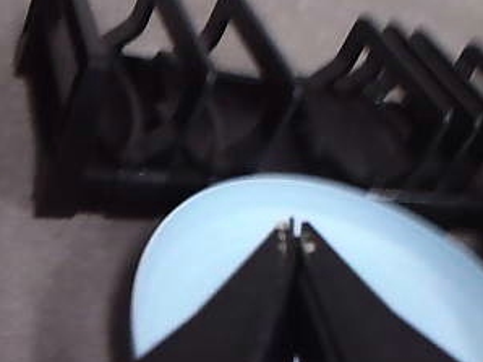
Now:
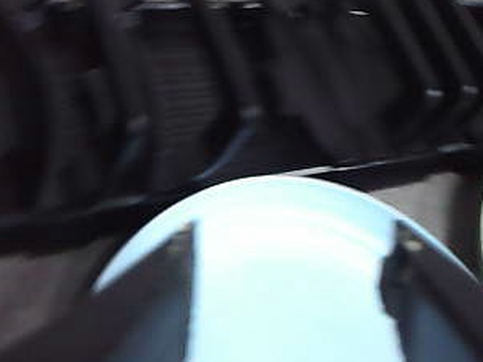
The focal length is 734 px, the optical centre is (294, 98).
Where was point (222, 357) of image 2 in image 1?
hidden
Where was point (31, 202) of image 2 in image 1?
[115, 161]
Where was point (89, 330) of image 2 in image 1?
on the gripper
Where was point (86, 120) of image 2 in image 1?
[159, 121]
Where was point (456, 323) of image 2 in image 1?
on the gripper
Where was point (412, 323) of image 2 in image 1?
on the gripper
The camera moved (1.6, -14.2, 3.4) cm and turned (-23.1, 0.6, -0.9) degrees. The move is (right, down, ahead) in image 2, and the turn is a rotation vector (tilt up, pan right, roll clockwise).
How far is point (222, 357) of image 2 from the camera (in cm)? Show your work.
Match in image 1: hidden, so can't triangulate
Depth ≈ 29.5 cm
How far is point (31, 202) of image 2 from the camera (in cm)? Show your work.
Match in image 1: (115, 161)
Lens distortion: small
With the camera's turn undone = (115, 161) rotated by (23.1, -0.6, 0.9) degrees = (99, -147)
Disparity in y = -147 − 202 = -349 px
Pixels from centre = -147 − 98 = -245 px
Depth = (focal length × move down − pixels from centre × move ahead) / disparity = (734 × (-14.2) − (-245) × 3.4) / (-349) = (-10422.8 − (-833)) / (-349) = -9589.8 / (-349) = 27.5 cm
